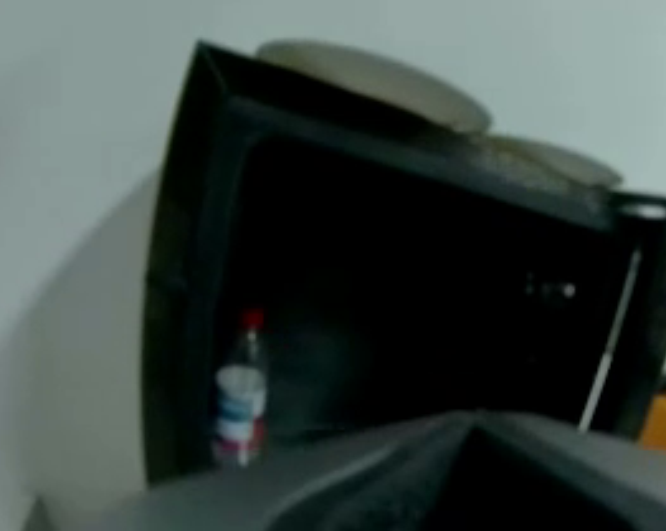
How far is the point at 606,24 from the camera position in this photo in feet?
1.818

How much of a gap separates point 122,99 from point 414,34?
0.410 m

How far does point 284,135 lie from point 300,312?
356 millimetres

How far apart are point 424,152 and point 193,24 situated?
420 mm

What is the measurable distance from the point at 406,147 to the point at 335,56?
0.209 ft

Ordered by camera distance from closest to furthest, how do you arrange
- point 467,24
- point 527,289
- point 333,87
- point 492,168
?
point 333,87 < point 492,168 < point 527,289 < point 467,24

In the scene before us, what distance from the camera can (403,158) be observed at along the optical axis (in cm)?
20.2

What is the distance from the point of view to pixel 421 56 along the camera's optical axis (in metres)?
0.518

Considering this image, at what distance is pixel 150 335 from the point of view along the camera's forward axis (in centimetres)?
19.4

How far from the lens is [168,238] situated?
0.185m

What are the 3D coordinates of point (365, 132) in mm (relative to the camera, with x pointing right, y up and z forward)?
(15, 69, 193)

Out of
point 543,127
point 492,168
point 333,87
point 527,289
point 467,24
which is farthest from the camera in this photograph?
point 543,127

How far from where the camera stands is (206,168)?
18.0cm

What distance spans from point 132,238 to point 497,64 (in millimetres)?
609

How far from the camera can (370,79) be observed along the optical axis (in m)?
0.172

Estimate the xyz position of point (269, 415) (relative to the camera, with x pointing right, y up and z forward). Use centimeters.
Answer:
(-9.5, -21.0, 54.7)

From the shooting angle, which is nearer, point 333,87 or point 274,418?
point 333,87

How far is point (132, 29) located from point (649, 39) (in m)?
1.013

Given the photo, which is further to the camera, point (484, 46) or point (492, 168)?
point (484, 46)

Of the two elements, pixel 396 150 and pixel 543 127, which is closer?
pixel 396 150

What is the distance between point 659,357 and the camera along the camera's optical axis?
0.855 feet

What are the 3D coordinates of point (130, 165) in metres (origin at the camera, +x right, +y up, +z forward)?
(-0.266, 0.121, 0.492)

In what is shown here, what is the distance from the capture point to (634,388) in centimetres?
27.5
